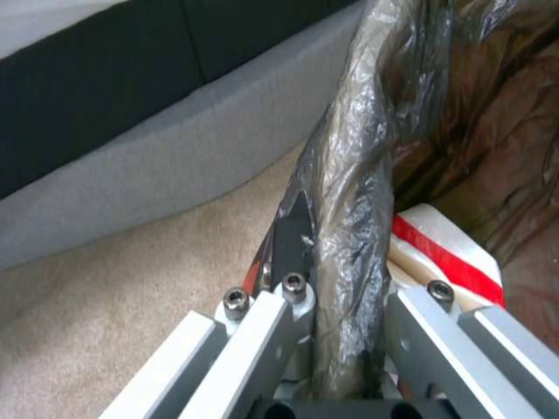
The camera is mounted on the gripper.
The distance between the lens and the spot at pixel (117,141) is 441mm.
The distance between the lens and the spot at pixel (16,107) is 339mm.
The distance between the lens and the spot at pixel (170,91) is 438mm.
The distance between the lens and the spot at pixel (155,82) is 418mm.
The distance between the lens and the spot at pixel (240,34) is 452mm.
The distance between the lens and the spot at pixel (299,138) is 652mm.
